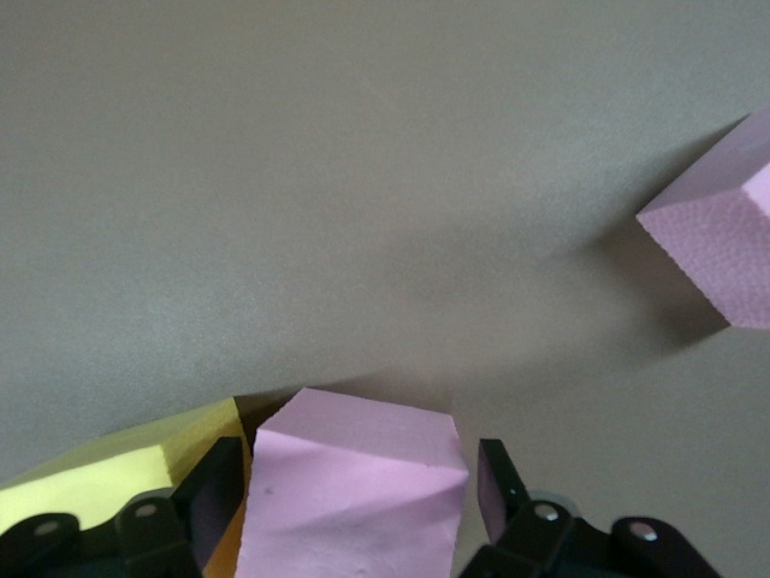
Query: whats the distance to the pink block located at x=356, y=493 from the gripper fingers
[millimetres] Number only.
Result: 31
